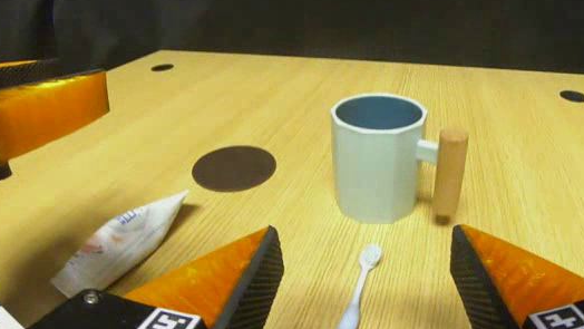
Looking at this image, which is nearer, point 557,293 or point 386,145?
point 557,293

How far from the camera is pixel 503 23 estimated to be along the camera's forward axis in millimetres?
543

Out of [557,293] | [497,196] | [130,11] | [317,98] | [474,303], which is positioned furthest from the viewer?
[130,11]

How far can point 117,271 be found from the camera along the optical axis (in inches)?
10.45

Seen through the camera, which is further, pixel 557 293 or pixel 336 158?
pixel 336 158

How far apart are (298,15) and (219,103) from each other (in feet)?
0.975

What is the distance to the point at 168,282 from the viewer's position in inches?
4.88

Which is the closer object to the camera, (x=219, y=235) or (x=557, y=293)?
(x=557, y=293)

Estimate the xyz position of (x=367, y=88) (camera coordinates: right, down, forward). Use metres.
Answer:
(0.127, -0.144, 0.581)

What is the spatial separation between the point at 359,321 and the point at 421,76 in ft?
1.749

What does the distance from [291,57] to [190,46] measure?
292mm

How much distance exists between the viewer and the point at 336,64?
705 millimetres

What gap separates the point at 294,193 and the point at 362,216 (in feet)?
0.268

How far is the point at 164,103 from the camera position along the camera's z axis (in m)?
0.593

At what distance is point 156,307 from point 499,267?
11.9 cm

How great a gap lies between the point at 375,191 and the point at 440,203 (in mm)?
55

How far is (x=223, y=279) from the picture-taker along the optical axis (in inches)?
5.02

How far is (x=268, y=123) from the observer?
50.1 cm

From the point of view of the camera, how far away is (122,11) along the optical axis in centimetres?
79.0

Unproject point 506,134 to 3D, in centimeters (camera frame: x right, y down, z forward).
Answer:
(27.7, -3.3, 40.4)

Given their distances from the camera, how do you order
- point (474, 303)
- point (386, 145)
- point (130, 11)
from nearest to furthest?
point (474, 303)
point (386, 145)
point (130, 11)

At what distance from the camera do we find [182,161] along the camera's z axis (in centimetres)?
43.3

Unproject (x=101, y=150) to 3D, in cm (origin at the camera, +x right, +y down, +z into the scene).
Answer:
(-27.4, -0.7, 46.5)
